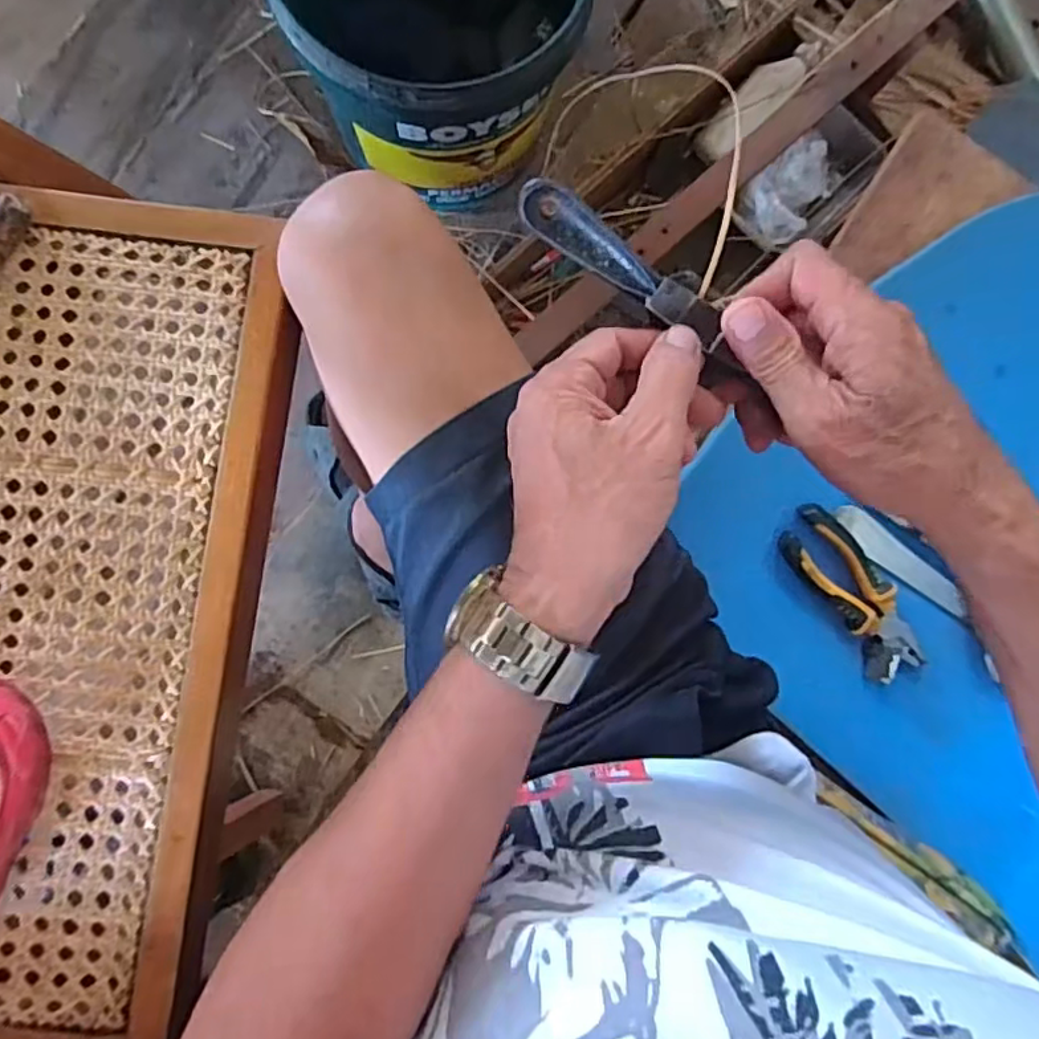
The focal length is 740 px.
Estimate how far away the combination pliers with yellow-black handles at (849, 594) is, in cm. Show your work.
Edges: (800, 507), (917, 669)
Real span ≈ 16.3 cm
Span in the image = √((917 - 800)² + (669 - 507)²) = 200 px
Depth = focal length · real span / span in the image = 740 · 16.3 / 200 = 60.3 cm
